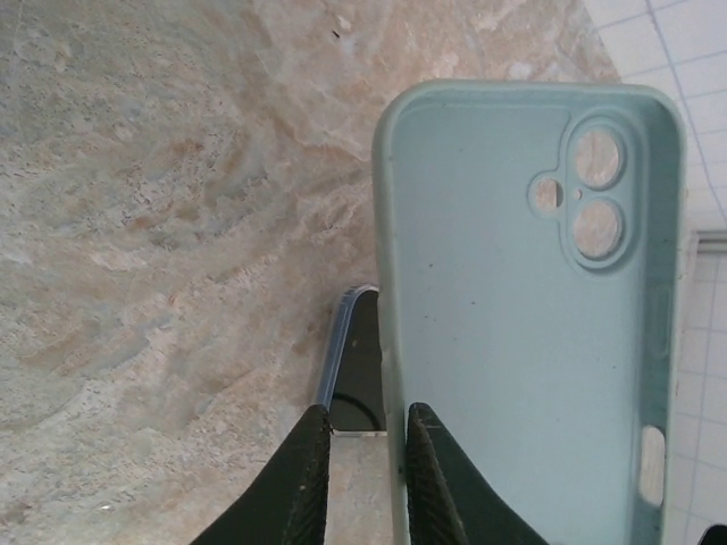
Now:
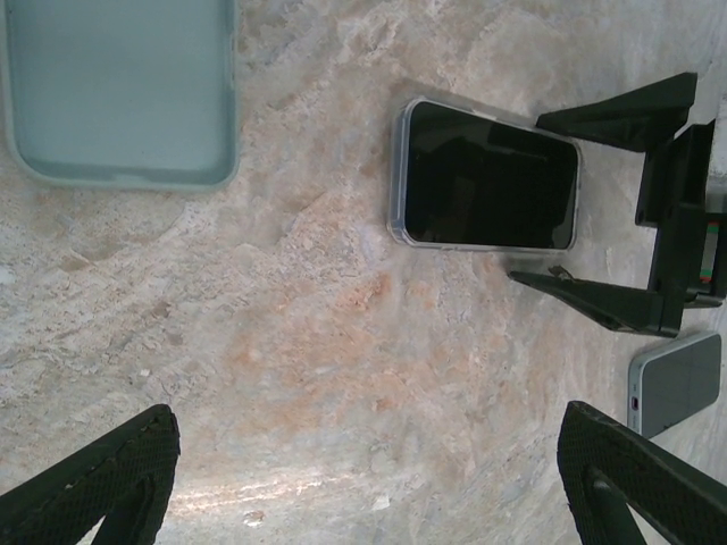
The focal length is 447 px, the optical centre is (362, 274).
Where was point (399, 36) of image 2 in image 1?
[355, 217]
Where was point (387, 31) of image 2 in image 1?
[346, 211]
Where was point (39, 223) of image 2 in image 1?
out of view
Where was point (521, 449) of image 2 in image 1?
out of view
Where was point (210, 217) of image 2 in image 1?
[112, 398]
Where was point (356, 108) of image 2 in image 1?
[300, 284]
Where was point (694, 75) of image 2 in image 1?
moved
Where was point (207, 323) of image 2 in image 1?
[76, 525]
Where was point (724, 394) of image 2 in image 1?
out of view
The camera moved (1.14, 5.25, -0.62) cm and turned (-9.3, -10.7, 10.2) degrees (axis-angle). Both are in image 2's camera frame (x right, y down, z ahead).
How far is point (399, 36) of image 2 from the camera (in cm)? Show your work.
Same point in image 1: (355, 217)
Lens distortion: small
Corrected for the turn = (355, 217) rotated by (9.3, 10.7, -10.2) degrees = (423, 135)
Shift in y = 135 - 36 = 99 px
Pixels from centre = 135 - 274 = -139 px
Depth = (focal length * move down - pixels from centre * move ahead) / shift = (447 * 5.25 - (-139) * (-0.62)) / 99 = (2346.75 - 86.18) / 99 = 2260.57 / 99 = 22.8 cm
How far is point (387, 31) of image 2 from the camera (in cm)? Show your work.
Same point in image 1: (346, 211)
Lens distortion: small
Corrected for the turn = (346, 211) rotated by (9.3, 10.7, -10.2) degrees = (413, 130)
Shift in y = 130 - 31 = 99 px
Pixels from centre = 130 - 274 = -144 px
Depth = (focal length * move down - pixels from centre * move ahead) / shift = (447 * 5.25 - (-144) * (-0.62)) / 99 = (2346.75 - 89.28) / 99 = 2257.47 / 99 = 22.8 cm
